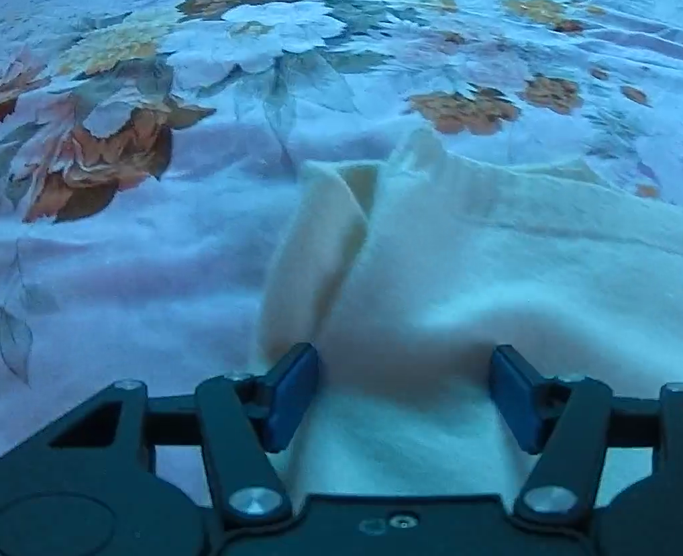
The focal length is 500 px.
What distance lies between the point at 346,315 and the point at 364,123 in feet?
0.436

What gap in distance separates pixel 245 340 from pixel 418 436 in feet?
0.237

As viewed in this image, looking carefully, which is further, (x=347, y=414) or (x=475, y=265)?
(x=475, y=265)

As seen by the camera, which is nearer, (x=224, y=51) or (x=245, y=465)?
(x=245, y=465)

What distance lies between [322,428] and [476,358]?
0.051 meters

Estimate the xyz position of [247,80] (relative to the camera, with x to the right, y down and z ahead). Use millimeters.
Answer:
(-59, -118, 285)

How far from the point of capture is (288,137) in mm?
245

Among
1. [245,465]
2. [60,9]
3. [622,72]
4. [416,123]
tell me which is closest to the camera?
[245,465]

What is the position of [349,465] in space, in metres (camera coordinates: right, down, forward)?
(0.001, 0.053, 0.134)

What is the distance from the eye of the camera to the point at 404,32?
32.6 cm

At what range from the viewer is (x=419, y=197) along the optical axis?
190mm

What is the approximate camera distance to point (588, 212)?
0.661 ft

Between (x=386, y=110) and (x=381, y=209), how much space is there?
102 mm

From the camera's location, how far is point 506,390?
4.92 inches

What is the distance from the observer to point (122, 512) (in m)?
0.058

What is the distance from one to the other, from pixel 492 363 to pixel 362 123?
154 millimetres

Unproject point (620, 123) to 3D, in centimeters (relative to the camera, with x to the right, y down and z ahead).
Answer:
(16.8, -9.3, 25.8)

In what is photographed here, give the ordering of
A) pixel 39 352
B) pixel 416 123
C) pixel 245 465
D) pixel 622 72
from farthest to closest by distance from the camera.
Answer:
pixel 622 72
pixel 416 123
pixel 39 352
pixel 245 465

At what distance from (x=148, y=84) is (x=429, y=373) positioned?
0.260 meters

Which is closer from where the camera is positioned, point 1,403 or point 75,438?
point 75,438

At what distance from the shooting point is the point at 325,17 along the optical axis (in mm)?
346

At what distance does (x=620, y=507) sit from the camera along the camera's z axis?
0.054 meters

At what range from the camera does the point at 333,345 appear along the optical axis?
151mm
